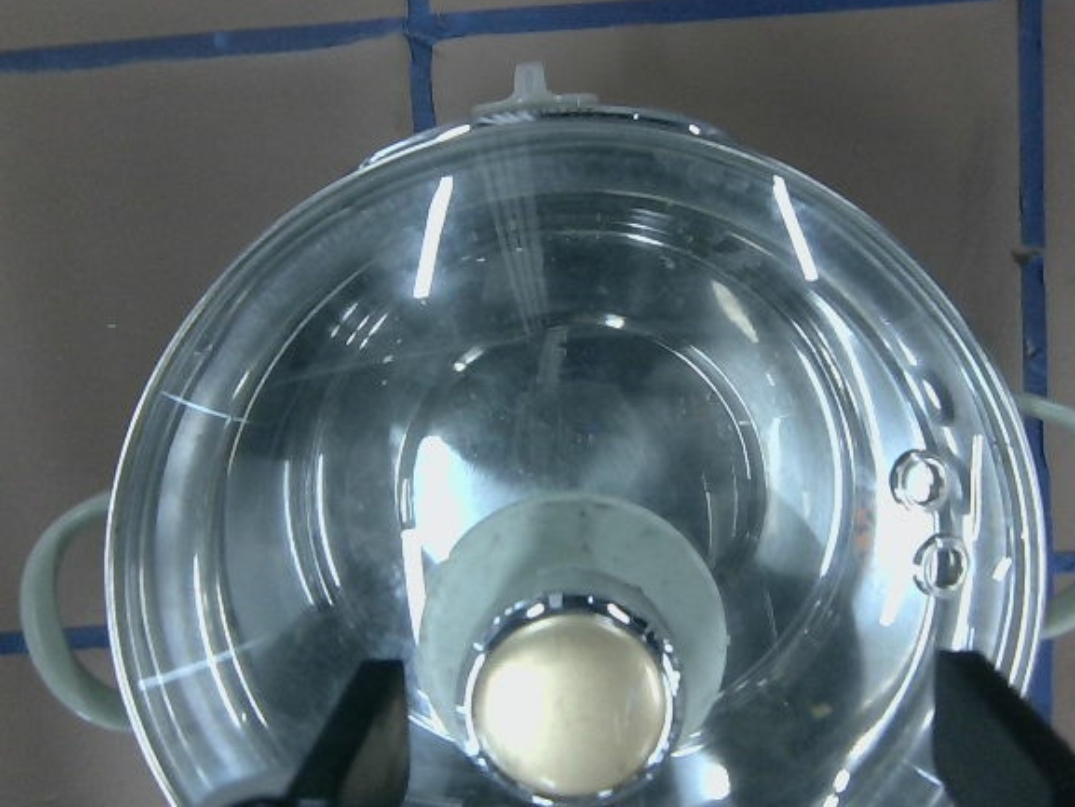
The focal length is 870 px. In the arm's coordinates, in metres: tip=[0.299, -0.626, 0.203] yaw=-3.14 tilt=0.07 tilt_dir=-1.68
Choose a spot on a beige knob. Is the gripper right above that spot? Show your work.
Beige knob: pixel (569, 707)
Going straight down, the gripper lands at: (661, 659)
Error right in the picture ≈ -0.017 m
Error up in the picture ≈ -0.009 m
Picture right, in the arm's axes = (cos(yaw), sin(yaw)) = (cos(-3.14), sin(-3.14)) = (-1.000, -0.002)
Picture up, in the arm's axes = (-sin(yaw), cos(yaw)) = (0.002, -1.000)
Move = error right * picture right + error up * picture up = -0.017 * (-1.000, -0.002) + (-0.009) * (0.002, -1.000) = (0.017, 0.009) m
Goal = tip + move = (0.299, -0.626) + (0.017, 0.009) = (0.316, -0.617) m
Length of the move = sqrt(0.017^2 + 0.009^2) = 0.019 m
Lined up (within 0.02 m)? 0.019 < 0.02, so yes
